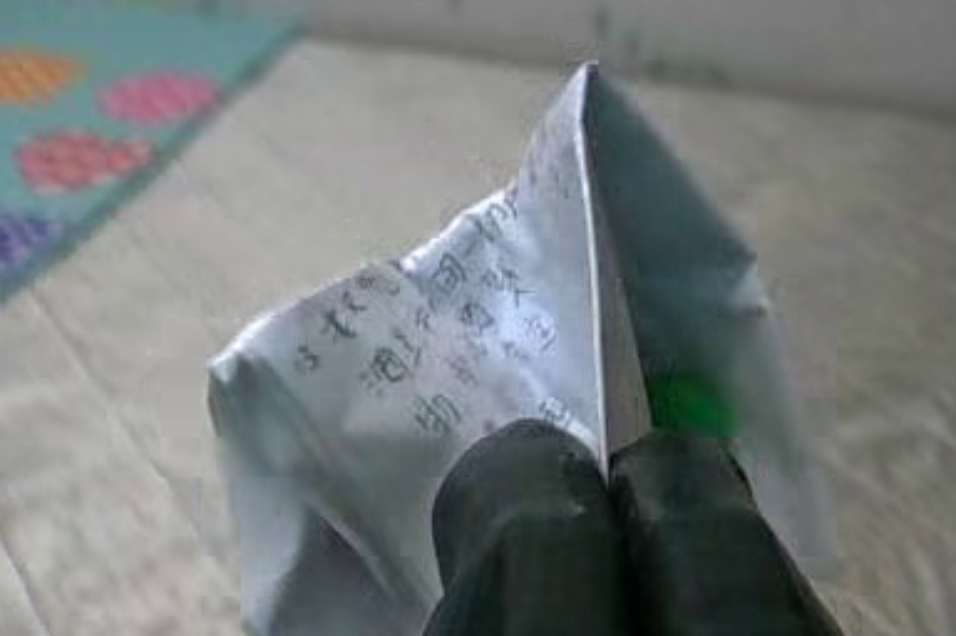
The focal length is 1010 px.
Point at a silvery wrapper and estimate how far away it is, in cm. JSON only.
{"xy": [351, 398], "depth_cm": 11.6}
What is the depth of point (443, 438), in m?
0.119
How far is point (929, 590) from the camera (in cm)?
60.1
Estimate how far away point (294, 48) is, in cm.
122.6
